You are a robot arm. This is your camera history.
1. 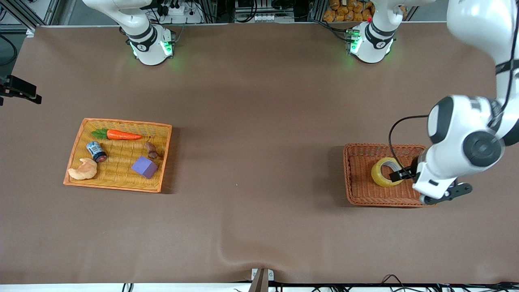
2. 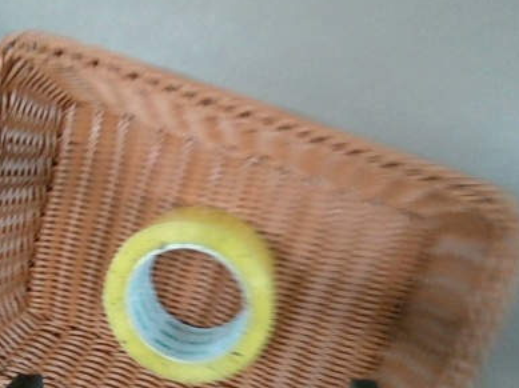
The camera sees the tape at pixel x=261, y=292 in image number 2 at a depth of 32.5 cm.
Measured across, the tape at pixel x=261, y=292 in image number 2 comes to 11.3 cm.
